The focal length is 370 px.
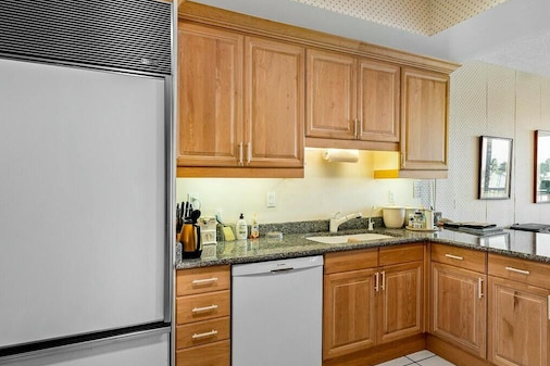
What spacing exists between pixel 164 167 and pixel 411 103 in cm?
214

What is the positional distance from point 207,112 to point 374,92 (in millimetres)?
1347

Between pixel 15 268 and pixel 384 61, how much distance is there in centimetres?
268

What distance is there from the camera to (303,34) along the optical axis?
98.8 inches

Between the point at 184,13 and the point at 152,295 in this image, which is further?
the point at 184,13

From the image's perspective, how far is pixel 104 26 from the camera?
1720mm

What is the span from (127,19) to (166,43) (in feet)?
0.63

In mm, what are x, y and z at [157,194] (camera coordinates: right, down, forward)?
(-565, 60, 1796)

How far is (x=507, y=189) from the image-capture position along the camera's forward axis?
3.85 meters

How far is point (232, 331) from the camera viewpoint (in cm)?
201

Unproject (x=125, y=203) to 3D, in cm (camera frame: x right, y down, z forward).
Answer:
(-69, 10, 173)

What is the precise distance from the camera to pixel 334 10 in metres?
2.27

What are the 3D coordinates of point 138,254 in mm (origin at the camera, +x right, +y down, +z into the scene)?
(-643, 343, 1758)

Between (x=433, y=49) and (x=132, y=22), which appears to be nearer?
(x=132, y=22)

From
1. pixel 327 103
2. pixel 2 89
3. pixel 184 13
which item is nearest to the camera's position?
pixel 2 89

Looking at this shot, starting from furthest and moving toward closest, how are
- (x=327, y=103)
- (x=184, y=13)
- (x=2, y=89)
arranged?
(x=327, y=103) > (x=184, y=13) > (x=2, y=89)

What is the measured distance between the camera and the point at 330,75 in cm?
266

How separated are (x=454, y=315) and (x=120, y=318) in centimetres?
216

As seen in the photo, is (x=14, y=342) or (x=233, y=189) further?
(x=233, y=189)

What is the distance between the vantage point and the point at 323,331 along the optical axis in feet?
7.52

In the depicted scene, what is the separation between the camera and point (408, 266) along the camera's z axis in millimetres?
2625

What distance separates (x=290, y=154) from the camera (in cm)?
252

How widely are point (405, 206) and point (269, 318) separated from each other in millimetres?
1792
